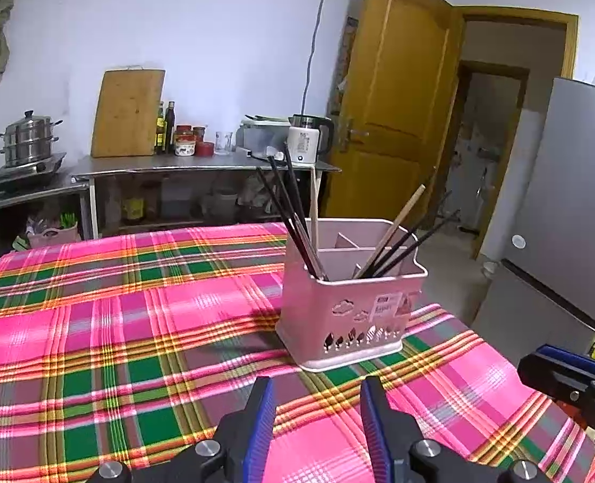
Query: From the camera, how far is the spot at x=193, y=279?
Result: Approx. 0.480 meters
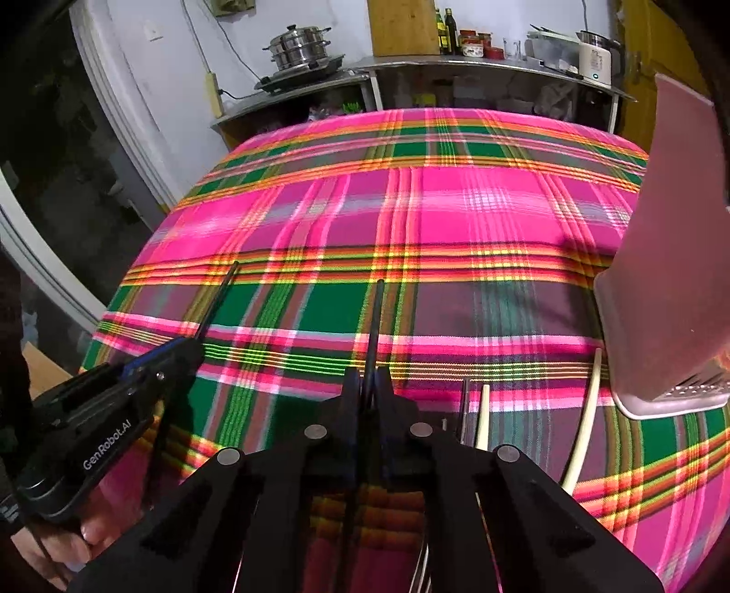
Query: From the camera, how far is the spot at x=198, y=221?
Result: Approx. 0.279 meters
